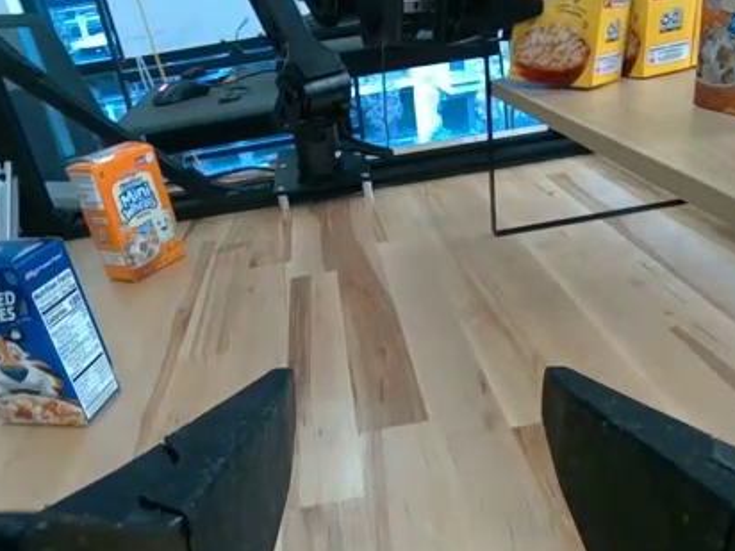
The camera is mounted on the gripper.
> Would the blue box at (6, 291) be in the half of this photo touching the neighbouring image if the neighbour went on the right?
No
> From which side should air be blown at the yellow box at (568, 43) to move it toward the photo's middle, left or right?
Right
